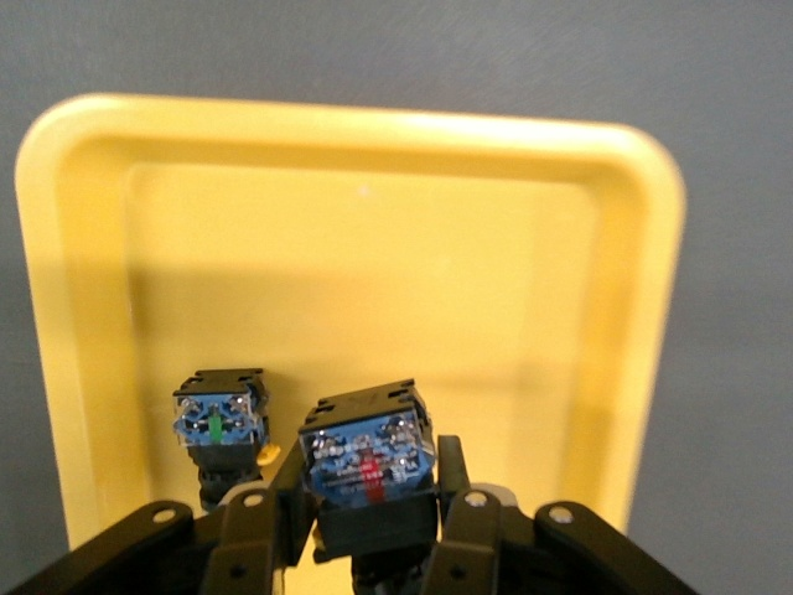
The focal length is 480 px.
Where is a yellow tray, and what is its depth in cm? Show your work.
Position in the image: (340, 248)
Opposite edges: (36, 321), (667, 301)
Span in the image = sqrt((667 - 36)^2 + (321 - 301)^2) = 631 px
Actual span: about 26.4 cm
Depth = focal length * actual span / span in the image = 480 * 26.4 / 631 = 20.1 cm
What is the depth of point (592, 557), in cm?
9.4
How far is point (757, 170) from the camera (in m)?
0.228
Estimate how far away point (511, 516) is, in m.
0.119
